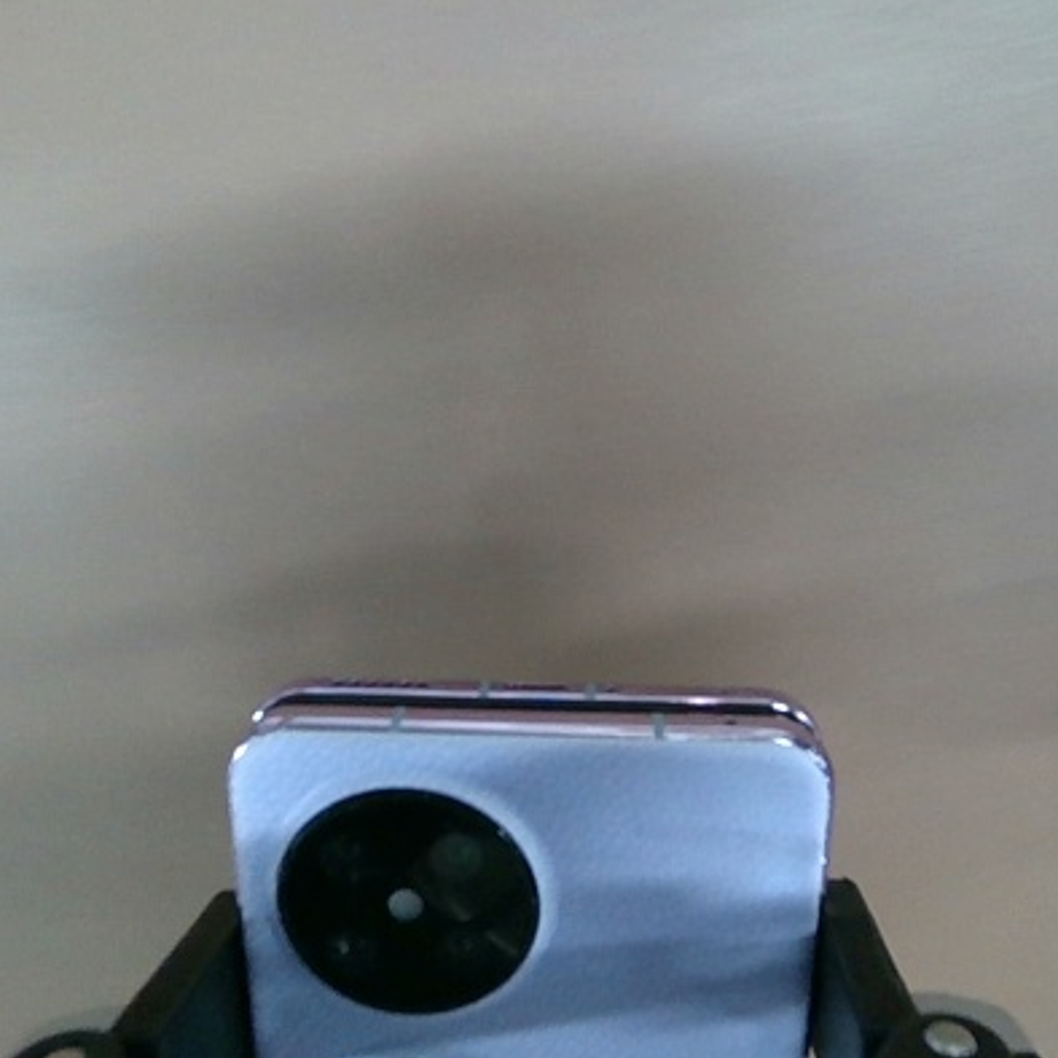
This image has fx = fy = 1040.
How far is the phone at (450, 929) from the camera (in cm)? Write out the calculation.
True span ≈ 7.5 cm
Opposite edges: (245, 929), (814, 929)
Span in the image = 814 - 245 = 569 px
Depth = focal length × true span / span in the image = 1040 × 7.5 / 569 = 13.7 cm
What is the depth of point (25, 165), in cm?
23.5
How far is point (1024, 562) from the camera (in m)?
0.243
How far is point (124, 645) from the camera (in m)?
0.273
